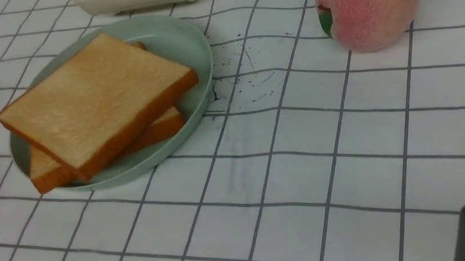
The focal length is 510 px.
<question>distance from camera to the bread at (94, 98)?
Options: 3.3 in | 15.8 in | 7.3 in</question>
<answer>15.8 in</answer>
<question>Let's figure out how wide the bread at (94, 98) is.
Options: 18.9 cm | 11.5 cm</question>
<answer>11.5 cm</answer>
